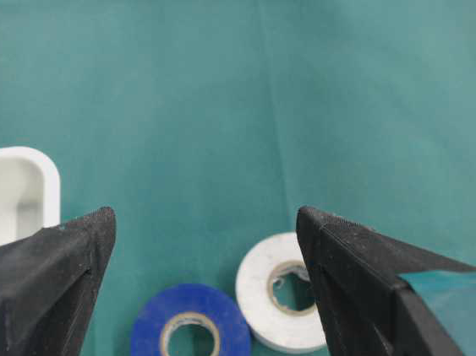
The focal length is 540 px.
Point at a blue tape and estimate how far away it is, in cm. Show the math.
Location: (204, 299)
Edge pixels: (132, 332), (248, 331)
Size in pixels = sqrt((248 - 132)^2 + (332 - 331)^2) = 116 px
Real size ≈ 7.3 cm
Distance from the camera = focal length * real size / size in pixels = 540 * 7.3 / 116 = 34.0 cm
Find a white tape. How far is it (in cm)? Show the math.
Location: (288, 331)
Edge pixels: (260, 242), (290, 353)
Size in pixels = sqrt((290 - 260)^2 + (353 - 242)^2) = 115 px
Real size ≈ 7.3 cm
Distance from the camera = focal length * real size / size in pixels = 540 * 7.3 / 115 = 34.3 cm
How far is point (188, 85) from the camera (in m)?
0.44
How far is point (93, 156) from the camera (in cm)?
41.4
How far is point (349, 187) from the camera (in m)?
0.39
